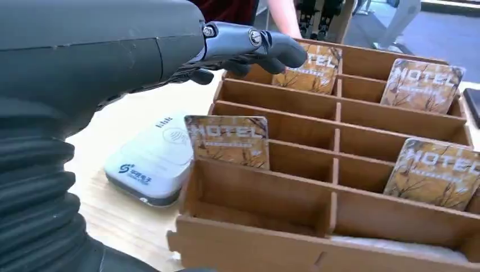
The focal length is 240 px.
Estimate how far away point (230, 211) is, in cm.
20.5
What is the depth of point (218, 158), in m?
0.180
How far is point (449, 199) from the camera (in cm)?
17.6
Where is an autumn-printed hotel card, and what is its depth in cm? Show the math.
Location: (422, 82)
Opposite edges: (387, 80), (457, 91)
Size in the image = sqrt((457 - 387)^2 + (91 - 80)^2) = 71 px
Actual size: about 5.6 cm
Depth = focal length * actual size / size in the image = 240 * 5.6 / 71 = 18.9 cm
